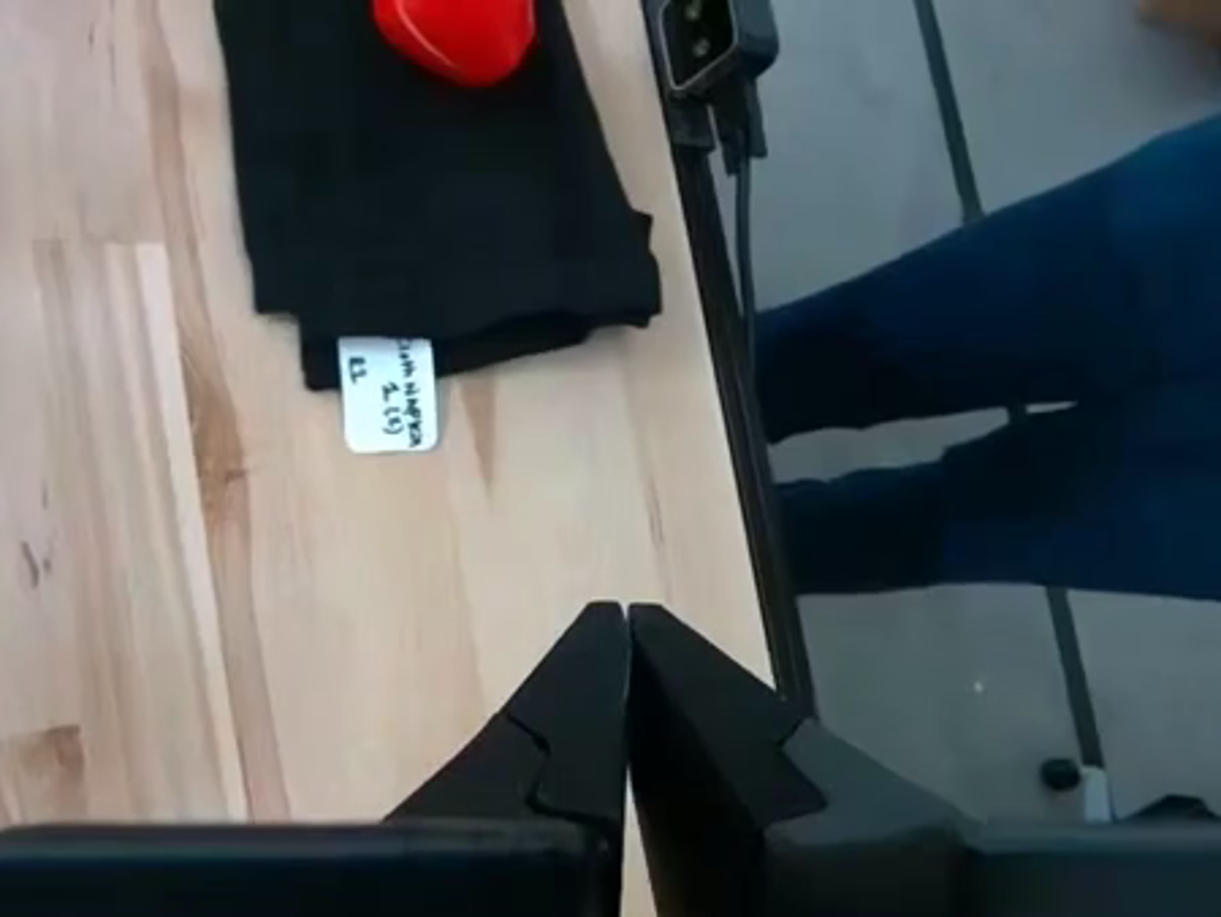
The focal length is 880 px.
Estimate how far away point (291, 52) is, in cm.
32.3
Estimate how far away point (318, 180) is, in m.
0.319
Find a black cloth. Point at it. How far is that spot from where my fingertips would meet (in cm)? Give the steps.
Where the fingertips would meet: at (640, 650), depth ≈ 11.0 cm
Black cloth: at (440, 226), depth ≈ 33.3 cm
Ahead = object depth - fingertip depth = 33.3 - 11.0 = 22.3 cm
Right of the fingertips ≈ -5.5 cm
Down from the fingertips ≈ -12.1 cm
Straight-line distance = √(ahead² + right² + down²) = √(22.3² + (-5.5)² + (-12.1)²) = 26.0 cm
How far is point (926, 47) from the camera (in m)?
2.016
